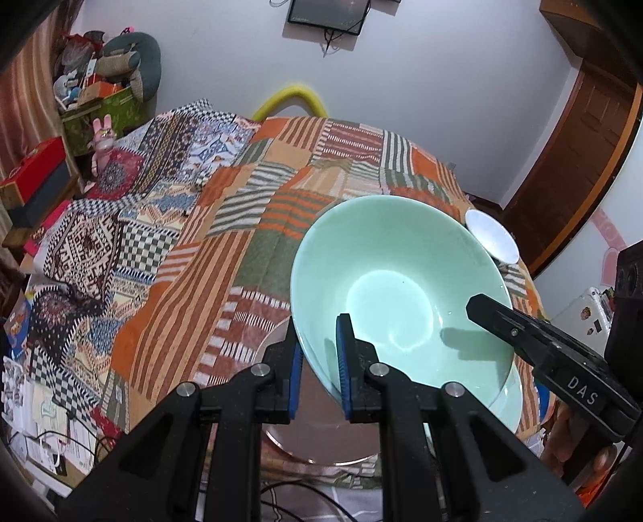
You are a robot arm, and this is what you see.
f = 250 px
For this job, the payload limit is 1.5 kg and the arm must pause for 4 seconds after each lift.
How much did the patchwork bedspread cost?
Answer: can't tell from the photo
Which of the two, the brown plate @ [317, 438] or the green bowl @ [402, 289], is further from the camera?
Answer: It's the brown plate.
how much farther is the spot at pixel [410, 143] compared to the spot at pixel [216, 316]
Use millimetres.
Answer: 492 millimetres, approximately.
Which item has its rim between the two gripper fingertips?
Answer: the light green bowl
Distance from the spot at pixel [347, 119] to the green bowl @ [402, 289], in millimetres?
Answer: About 1523 millimetres.
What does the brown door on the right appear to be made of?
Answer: wood
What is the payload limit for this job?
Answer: 1.5 kg
